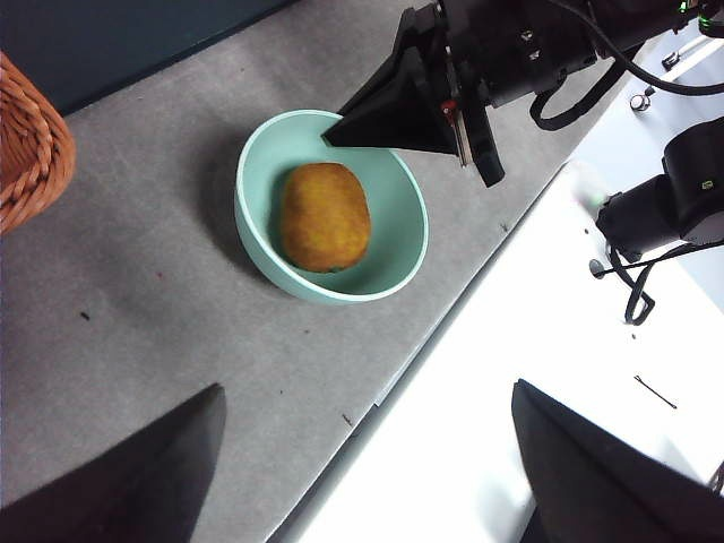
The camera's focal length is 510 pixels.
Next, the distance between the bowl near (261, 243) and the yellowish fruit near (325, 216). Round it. roughly 5 centimeters
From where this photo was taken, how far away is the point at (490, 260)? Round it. roughly 42 centimeters
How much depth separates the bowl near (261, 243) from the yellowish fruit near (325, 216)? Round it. roughly 4 centimeters
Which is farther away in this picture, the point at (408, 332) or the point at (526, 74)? the point at (408, 332)
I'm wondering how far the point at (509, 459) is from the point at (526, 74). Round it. roughly 26 centimeters
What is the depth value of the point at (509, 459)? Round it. roughly 37 centimeters
